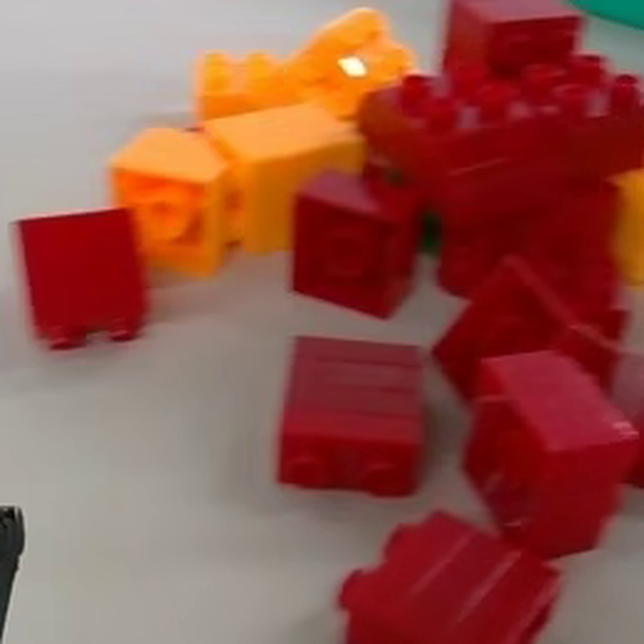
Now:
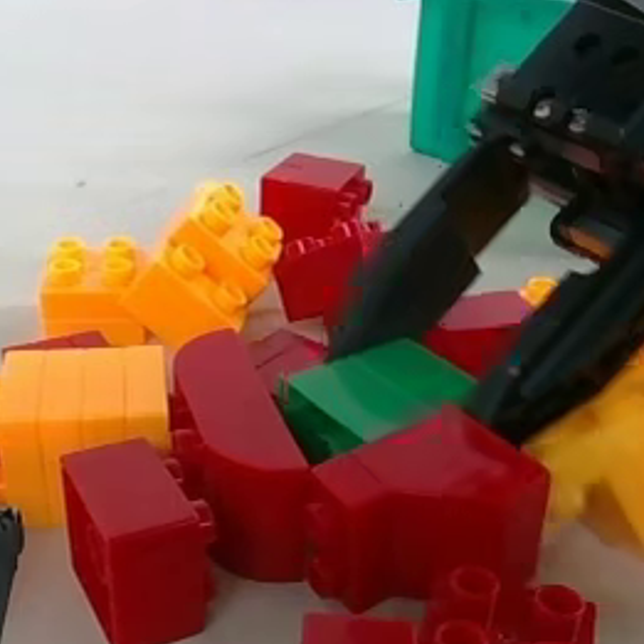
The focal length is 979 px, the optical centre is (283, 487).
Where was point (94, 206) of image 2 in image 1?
[213, 33]
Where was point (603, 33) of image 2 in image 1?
out of view
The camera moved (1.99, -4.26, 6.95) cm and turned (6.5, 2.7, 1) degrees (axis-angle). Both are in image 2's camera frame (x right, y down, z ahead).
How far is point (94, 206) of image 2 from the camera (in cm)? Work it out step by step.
Same point in image 1: (213, 33)
Lens distortion: small
Corrected for the turn = (213, 33) rotated by (-6.5, -2.7, -1) degrees = (164, 162)
Parallax in x = 164 − 94 = 70 px
Pixels from centre = 164 − 283 = -119 px
Depth = (focal length × move right − pixels from centre × move ahead) / parallax = (979 × 1.99 − (-119) × 6.95) / 70 = (1948.21 − (-827.05)) / 70 = 2775.26 / 70 = 39.6 cm
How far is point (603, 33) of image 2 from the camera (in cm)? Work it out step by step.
Same point in image 1: out of view, so can't triangulate
Estimated depth ≈ 21.1 cm
